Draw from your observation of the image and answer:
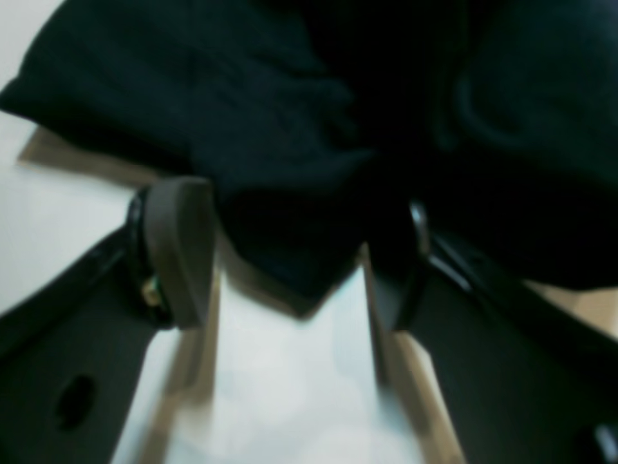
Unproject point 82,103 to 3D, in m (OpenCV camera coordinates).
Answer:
(-0.081, -0.046, 0.121)

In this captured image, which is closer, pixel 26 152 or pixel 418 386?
pixel 418 386

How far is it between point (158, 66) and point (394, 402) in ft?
0.47

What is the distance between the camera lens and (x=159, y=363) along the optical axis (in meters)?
0.12

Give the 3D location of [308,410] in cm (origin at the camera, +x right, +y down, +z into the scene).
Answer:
(0.0, 5.4, 10.8)

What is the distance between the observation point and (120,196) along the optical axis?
0.14 metres

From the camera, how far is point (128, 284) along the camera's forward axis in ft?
0.25

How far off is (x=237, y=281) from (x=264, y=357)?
1.08 inches

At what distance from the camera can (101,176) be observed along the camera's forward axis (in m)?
0.15

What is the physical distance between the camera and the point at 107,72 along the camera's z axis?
0.415ft

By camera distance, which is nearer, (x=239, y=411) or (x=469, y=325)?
(x=469, y=325)

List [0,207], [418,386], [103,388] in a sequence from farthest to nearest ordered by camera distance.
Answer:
1. [0,207]
2. [418,386]
3. [103,388]

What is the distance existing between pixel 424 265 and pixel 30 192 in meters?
0.17

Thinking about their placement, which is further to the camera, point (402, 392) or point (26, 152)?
point (26, 152)

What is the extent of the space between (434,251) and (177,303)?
0.06 m

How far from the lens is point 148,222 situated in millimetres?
78

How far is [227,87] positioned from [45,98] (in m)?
0.07

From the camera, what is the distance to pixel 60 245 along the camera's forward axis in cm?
13.7

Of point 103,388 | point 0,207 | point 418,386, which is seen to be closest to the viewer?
point 103,388

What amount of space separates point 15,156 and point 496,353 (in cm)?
20.1

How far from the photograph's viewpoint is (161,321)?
0.09m

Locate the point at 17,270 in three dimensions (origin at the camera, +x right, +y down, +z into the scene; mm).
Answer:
(-118, 15, 135)

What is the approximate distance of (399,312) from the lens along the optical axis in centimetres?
8.7
